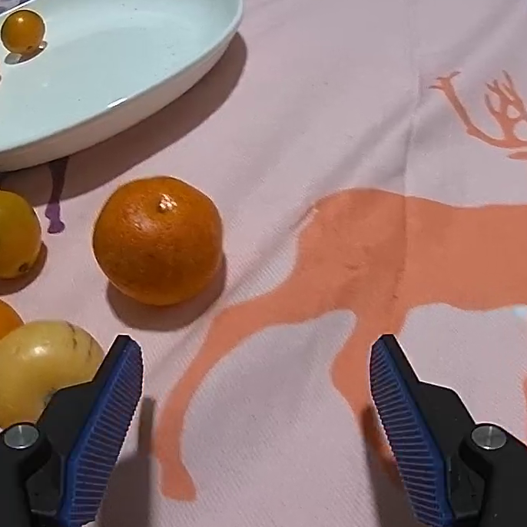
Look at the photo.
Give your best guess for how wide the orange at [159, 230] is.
about 0.05 m
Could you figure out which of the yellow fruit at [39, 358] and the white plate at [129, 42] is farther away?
the white plate
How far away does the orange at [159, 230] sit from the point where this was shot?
about 0.16 m
